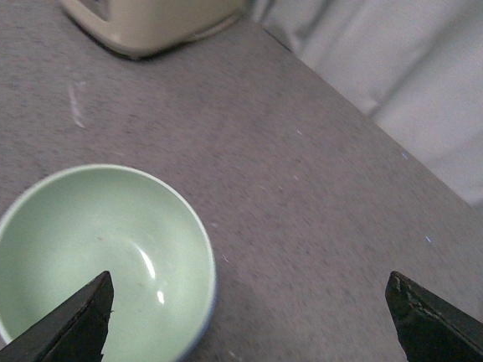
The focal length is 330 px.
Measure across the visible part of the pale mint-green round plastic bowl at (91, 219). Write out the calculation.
Physical size: about 14.3 cm
Edges: (2, 217), (205, 327)
Size in the image = sqrt((205 - 2)^2 + (327 - 217)^2) = 231 px
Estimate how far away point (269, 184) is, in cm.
37.5
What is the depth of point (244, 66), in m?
0.481
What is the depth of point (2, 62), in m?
0.357
